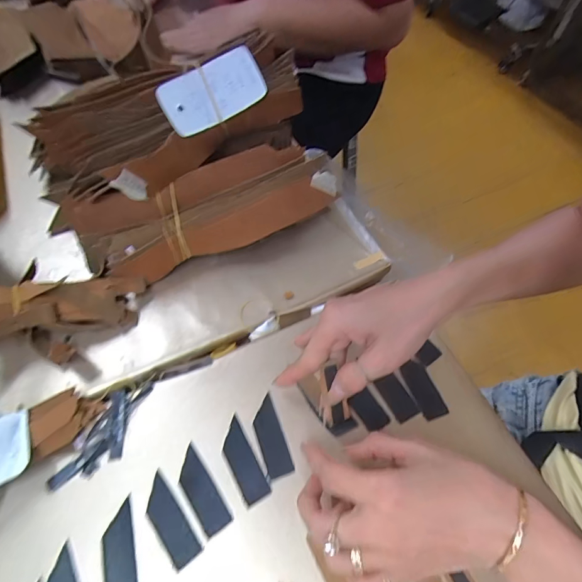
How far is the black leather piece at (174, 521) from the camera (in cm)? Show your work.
Opposite edges: (154, 475), (197, 555)
True span ≈ 6.7 cm
Apparent span = sqrt((197 - 154)^2 + (555 - 475)^2) = 91 px
Focal length ≈ 370 px
Distance = focal length * true span / apparent span = 370 * 6.7 / 91 = 27.2 cm
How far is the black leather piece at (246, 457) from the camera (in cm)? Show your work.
Opposite edges: (232, 418), (269, 494)
True span ≈ 6.8 cm
Apparent span = sqrt((269 - 232)^2 + (494 - 418)^2) = 85 px
Distance = focal length * true span / apparent span = 370 * 6.8 / 85 = 29.6 cm
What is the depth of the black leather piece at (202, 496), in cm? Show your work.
Opposite edges: (187, 449), (226, 526)
True span ≈ 6.7 cm
Apparent span = sqrt((226 - 187)^2 + (526 - 449)^2) = 86 px
Distance = focal length * true span / apparent span = 370 * 6.7 / 86 = 28.8 cm
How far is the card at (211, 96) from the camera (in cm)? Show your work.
Opposite edges: (165, 116), (259, 69)
True span ≈ 11.1 cm
Apparent span = sqrt((259 - 165)^2 + (116 - 69)^2) = 105 px
Distance = focal length * true span / apparent span = 370 * 11.1 / 105 = 39.1 cm
